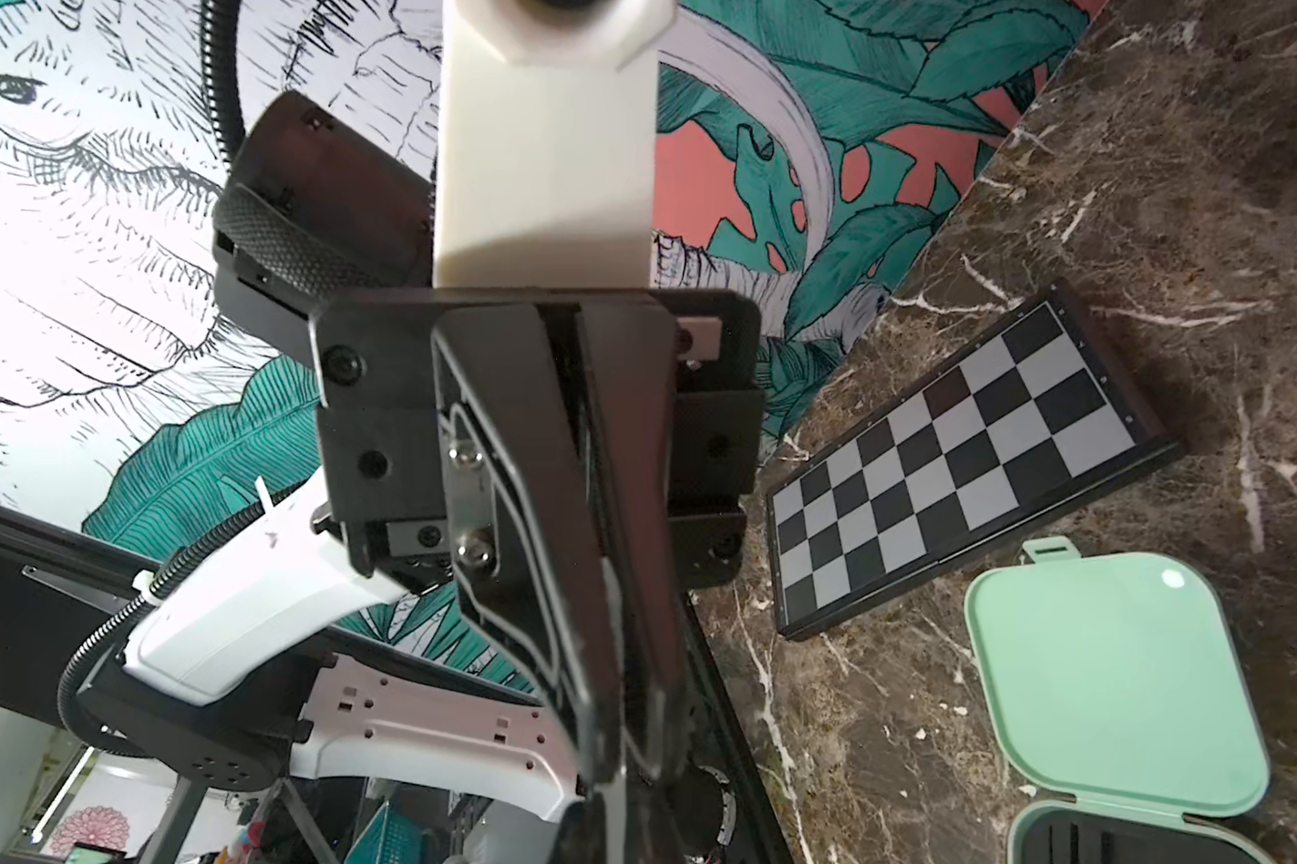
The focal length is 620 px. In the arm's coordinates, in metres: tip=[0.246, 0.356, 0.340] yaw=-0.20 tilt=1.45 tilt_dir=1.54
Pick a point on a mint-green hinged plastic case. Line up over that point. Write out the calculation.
Mint-green hinged plastic case: at (1110, 672)
Where the gripper would land: below the image
Error right in the image ≈ 0.020 m
Error up in the image ≈ 0.129 m
Image right, in the arm's axes = (cos(yaw), sin(yaw)) = (cos(-0.20), sin(-0.20)) = (0.980, -0.199)
Image up, in the arm's axes = (-sin(yaw), cos(yaw)) = (0.199, 0.980)
Move = error right × image right + error up × image up = 0.020 × (0.980, -0.199) + 0.129 × (0.199, 0.980) = (0.045, 0.122) m
Target = tip + move = (0.246, 0.356) + (0.045, 0.122) = (0.291, 0.478) m
Distance to move = √(0.045² + 0.122²) = 0.130 m
Lined up to begin with (within 0.02 m)? 0.130 ≥ 0.02, so no
